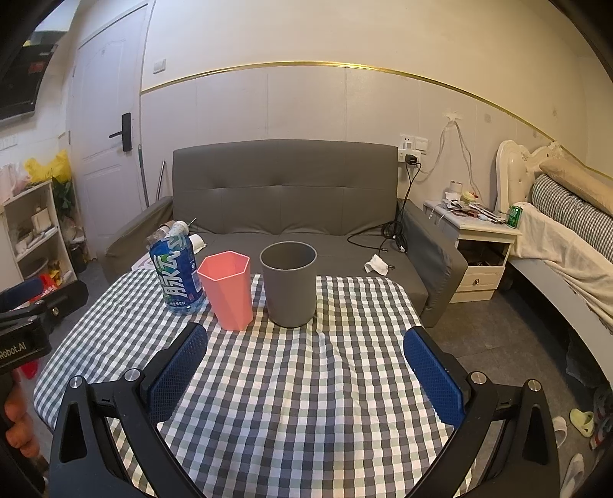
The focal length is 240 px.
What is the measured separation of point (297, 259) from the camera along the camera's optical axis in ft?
1.064

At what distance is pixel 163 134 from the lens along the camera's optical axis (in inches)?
40.71

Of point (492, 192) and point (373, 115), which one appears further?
point (492, 192)

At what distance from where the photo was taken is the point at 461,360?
76.4 cm

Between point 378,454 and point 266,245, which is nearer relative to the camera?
point 378,454

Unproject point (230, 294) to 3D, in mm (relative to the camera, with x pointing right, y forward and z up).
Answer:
(-91, 272, -45)

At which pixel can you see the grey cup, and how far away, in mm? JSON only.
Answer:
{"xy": [290, 283], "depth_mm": 273}

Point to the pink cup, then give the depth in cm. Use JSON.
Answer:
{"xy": [228, 289], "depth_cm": 26.7}

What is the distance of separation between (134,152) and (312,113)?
109.4 centimetres

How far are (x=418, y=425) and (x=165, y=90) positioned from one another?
5.315 ft

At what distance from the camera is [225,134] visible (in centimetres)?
105.5

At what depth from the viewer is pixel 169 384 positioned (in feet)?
0.210

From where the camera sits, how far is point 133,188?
1.174 m

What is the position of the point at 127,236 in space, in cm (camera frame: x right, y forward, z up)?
(-76.5, 79.9, 9.0)

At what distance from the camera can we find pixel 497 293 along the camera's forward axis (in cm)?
114.8

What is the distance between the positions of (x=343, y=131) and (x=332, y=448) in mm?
1203

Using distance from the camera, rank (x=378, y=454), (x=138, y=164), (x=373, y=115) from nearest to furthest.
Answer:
(x=378, y=454) < (x=373, y=115) < (x=138, y=164)

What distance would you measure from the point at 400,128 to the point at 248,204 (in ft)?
2.842

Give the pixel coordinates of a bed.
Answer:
(566, 237)

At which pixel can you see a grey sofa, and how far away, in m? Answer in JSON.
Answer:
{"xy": [283, 199], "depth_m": 1.079}

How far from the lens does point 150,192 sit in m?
1.190
